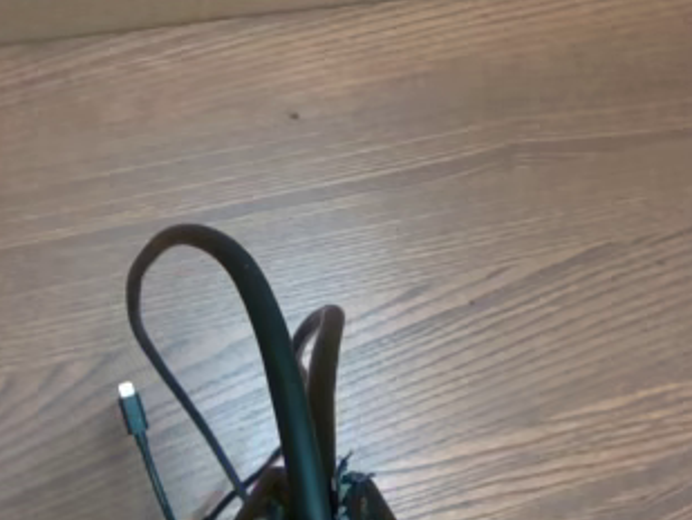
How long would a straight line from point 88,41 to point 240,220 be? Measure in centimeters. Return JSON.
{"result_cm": 19.2}
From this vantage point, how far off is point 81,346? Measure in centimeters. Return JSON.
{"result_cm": 49.6}
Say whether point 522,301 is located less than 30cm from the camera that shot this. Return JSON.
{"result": false}
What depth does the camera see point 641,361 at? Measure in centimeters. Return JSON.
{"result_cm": 58.2}
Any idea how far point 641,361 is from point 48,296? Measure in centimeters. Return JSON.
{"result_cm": 45.2}
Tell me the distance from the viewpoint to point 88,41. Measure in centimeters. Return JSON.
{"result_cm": 56.9}
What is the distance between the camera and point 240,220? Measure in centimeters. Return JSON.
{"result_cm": 54.9}
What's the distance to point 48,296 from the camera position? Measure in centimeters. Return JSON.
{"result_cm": 50.1}
